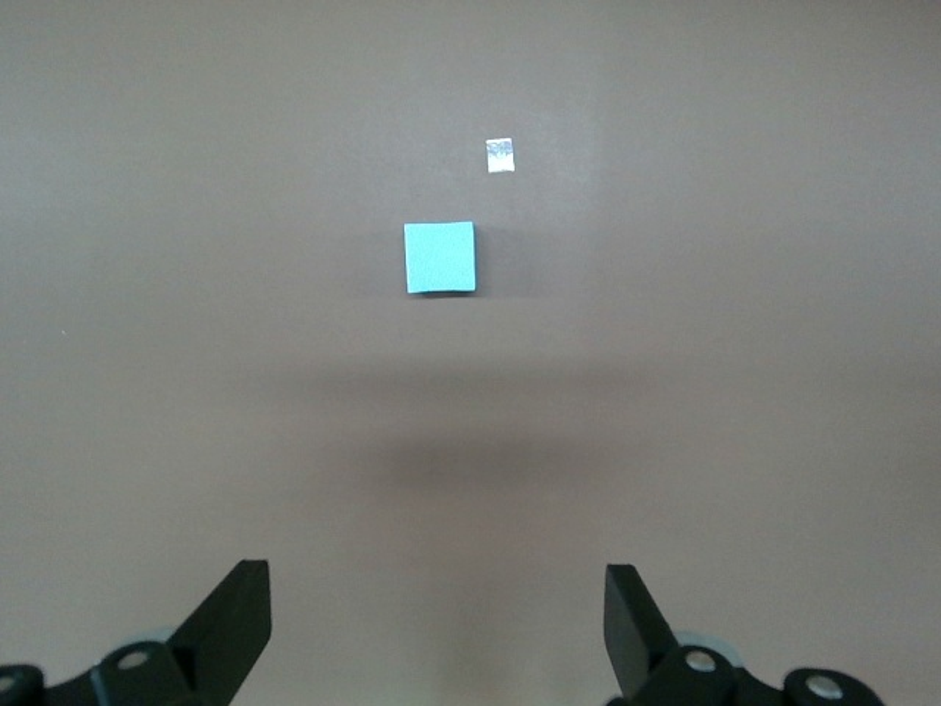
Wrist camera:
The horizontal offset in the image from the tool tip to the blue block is 0.9 inches left.
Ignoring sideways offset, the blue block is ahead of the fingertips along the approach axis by 14.1 inches.
